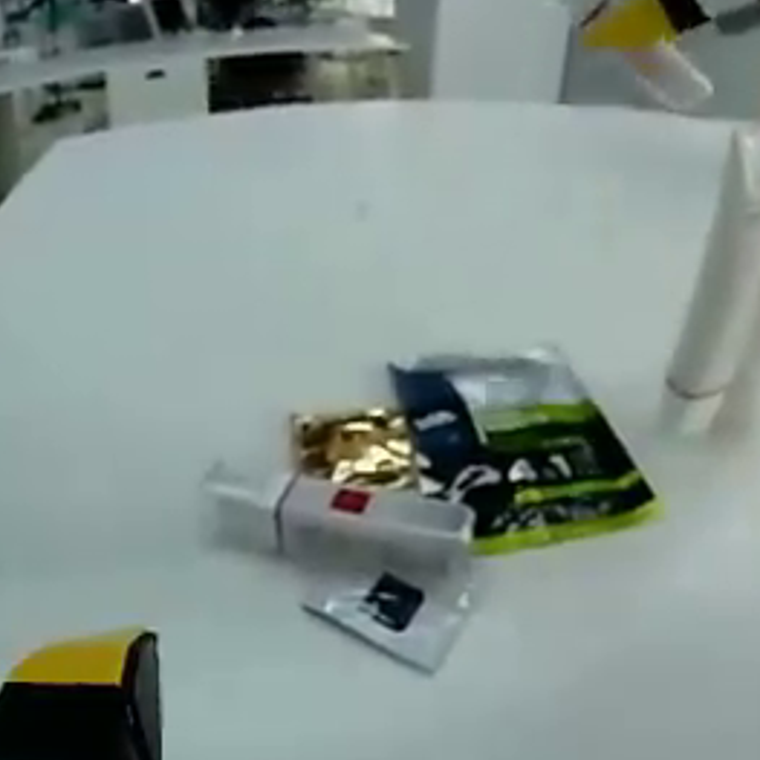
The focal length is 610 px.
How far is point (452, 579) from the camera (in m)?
0.26
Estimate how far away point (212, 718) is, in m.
0.19
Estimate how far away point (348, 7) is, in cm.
436.0
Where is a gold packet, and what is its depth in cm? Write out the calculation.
Location: (345, 446)
Opposite edges: (296, 447), (411, 447)
Size in pixels = 411 − 296 = 115 px
Actual size ≈ 6.3 cm
Distance = focal length × actual size / size in pixels = 610 × 6.3 / 115 = 33.4 cm
